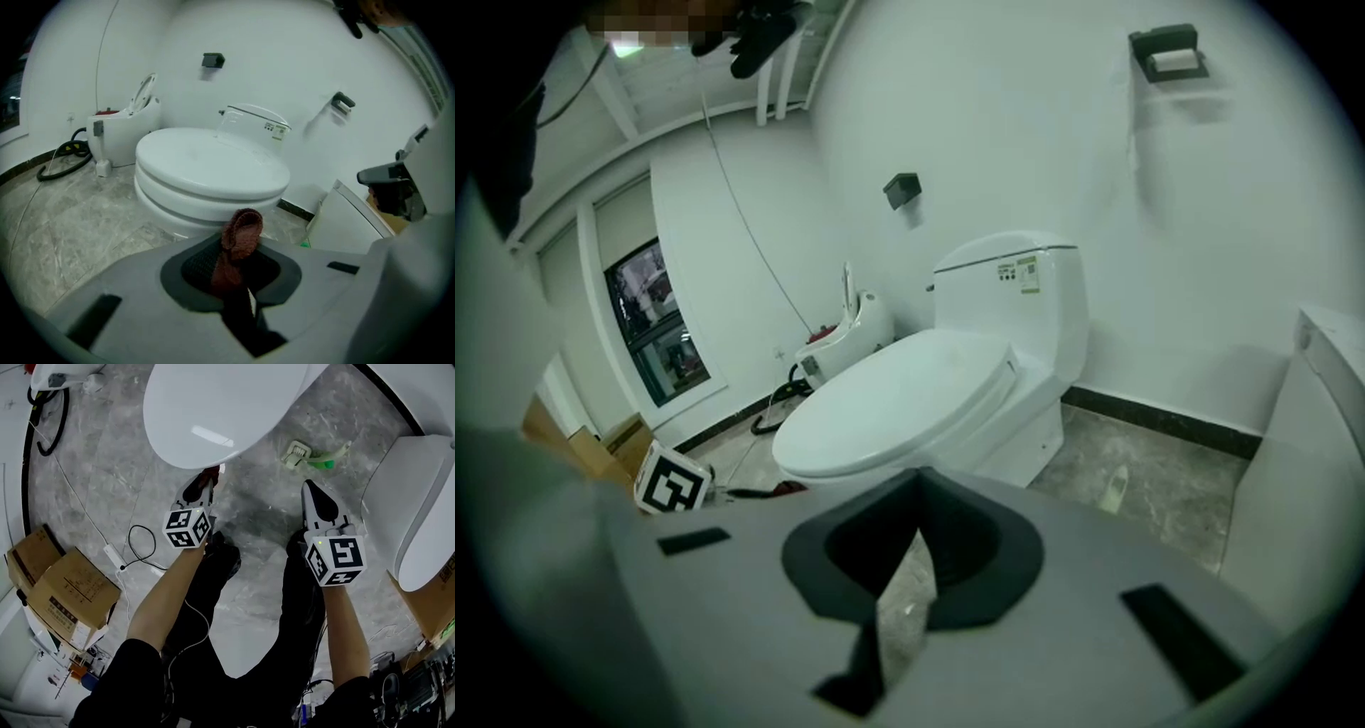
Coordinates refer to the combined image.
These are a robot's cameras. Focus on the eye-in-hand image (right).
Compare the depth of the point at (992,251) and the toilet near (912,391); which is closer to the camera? The toilet near (912,391) sits closer.
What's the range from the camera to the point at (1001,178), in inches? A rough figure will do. About 23 inches from the camera.
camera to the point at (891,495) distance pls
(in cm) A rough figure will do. Estimated at 8 centimeters.
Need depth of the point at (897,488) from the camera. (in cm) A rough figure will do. Somewhere near 8 centimeters.
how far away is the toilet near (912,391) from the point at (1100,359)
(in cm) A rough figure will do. ~69 centimeters
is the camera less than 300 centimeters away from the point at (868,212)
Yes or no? yes
